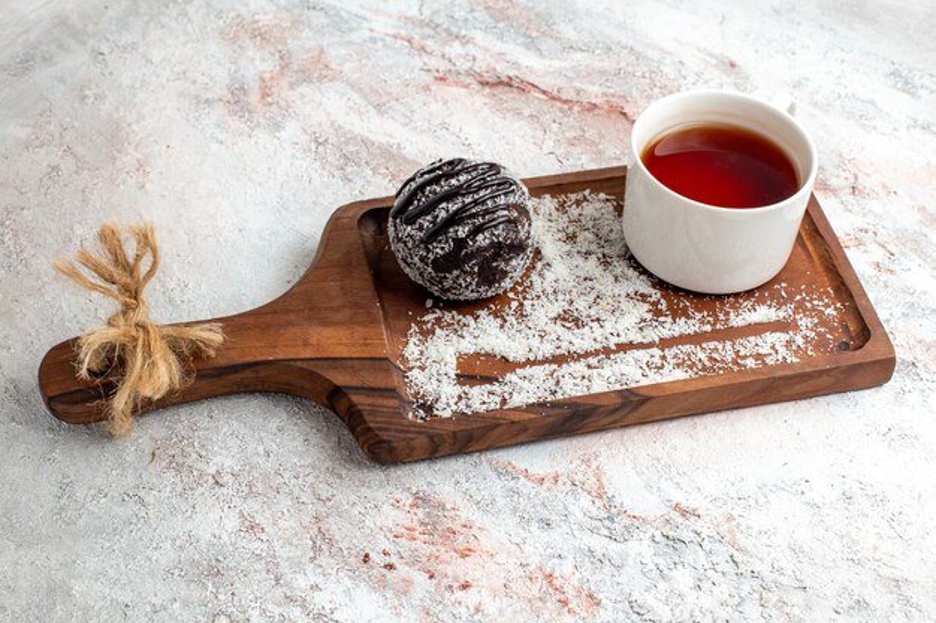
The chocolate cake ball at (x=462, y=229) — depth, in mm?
Depth: 764 millimetres.
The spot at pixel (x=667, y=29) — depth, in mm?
Depth: 962 millimetres.
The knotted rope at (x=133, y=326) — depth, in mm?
Depth: 757 millimetres.
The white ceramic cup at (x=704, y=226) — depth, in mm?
Depth: 772 millimetres.
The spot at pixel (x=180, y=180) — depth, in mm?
Depth: 887 millimetres.
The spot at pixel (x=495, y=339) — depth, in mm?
Depth: 786 millimetres.
